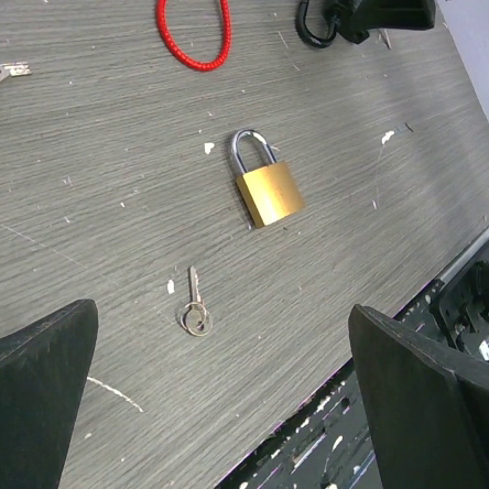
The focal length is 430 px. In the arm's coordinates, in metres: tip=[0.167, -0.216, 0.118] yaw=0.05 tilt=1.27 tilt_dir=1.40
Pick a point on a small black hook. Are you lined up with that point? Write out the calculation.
Small black hook: at (312, 40)
Spot straight below the gripper: (109, 343)
Offset right in the image ≈ 0.159 m
Offset up in the image ≈ 0.287 m
Image right, in the arm's axes = (cos(yaw), sin(yaw)) = (cos(0.05), sin(0.05)) = (0.999, 0.050)
Image up, in the arm's axes = (-sin(yaw), cos(yaw)) = (-0.050, 0.999)
Move = offset right · image right + offset up · image up = 0.159 · (0.999, 0.050) + 0.287 · (-0.050, 0.999) = (0.144, 0.295) m
New position = tip + move = (0.167, -0.216) + (0.144, 0.295) = (0.311, 0.079) m
Distance to move = √(0.144² + 0.295²) = 0.328 m
Lined up (within 0.02 m)? 0.328 ≥ 0.02, so no
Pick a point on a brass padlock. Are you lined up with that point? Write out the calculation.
Brass padlock: at (273, 198)
Spot straight below the gripper: (109, 343)
Offset right in the image ≈ 0.103 m
Offset up in the image ≈ 0.108 m
Image right, in the arm's axes = (cos(yaw), sin(yaw)) = (cos(0.05), sin(0.05)) = (0.999, 0.050)
Image up, in the arm's axes = (-sin(yaw), cos(yaw)) = (-0.050, 0.999)
Move = offset right · image right + offset up · image up = 0.103 · (0.999, 0.050) + 0.108 · (-0.050, 0.999) = (0.097, 0.113) m
New position = tip + move = (0.167, -0.216) + (0.097, 0.113) = (0.264, -0.103) m
Distance to move = √(0.097² + 0.113²) = 0.149 m
Lined up (within 0.02 m)? 0.149 ≥ 0.02, so no
